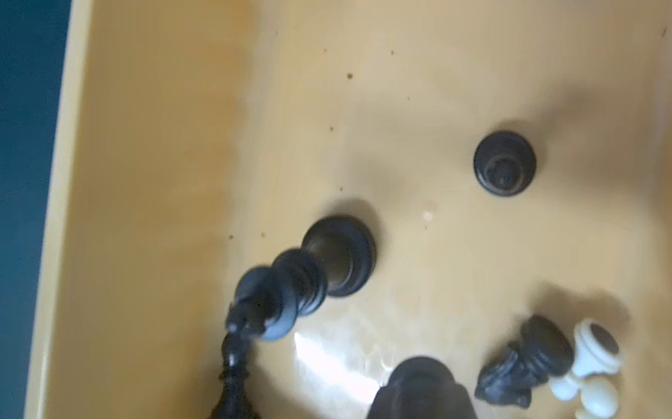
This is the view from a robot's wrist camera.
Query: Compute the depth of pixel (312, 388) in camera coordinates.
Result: Approx. 19.1 centimeters
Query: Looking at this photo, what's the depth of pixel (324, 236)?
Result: Approx. 16.8 centimeters
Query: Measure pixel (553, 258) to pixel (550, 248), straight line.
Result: Approx. 0.3 centimeters
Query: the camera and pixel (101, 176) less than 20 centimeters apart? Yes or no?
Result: Yes
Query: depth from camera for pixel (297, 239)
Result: Approx. 18.5 centimeters
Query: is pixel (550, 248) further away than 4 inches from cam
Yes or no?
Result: Yes
